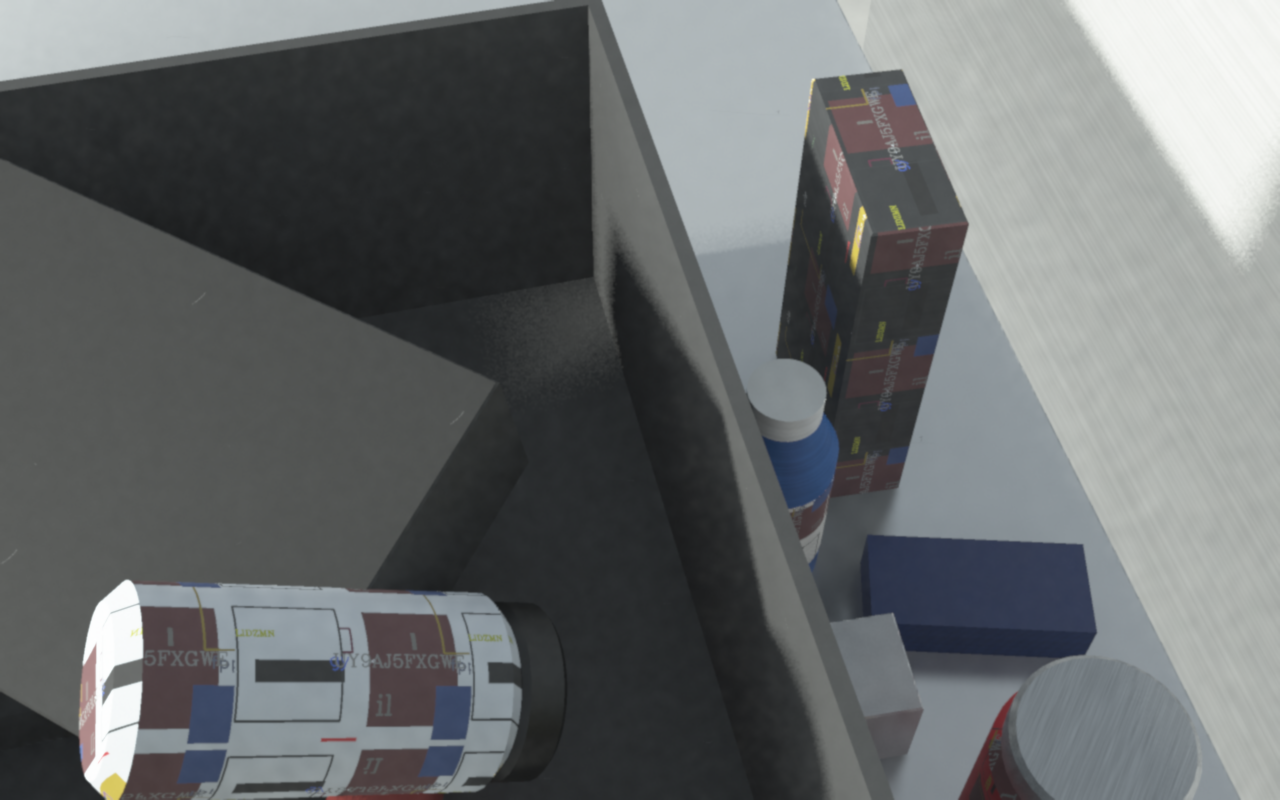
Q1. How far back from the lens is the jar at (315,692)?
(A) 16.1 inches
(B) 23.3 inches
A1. (A)

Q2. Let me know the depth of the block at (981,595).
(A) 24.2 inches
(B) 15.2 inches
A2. (A)

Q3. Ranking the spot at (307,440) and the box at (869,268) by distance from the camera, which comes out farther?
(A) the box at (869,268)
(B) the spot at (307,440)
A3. (A)

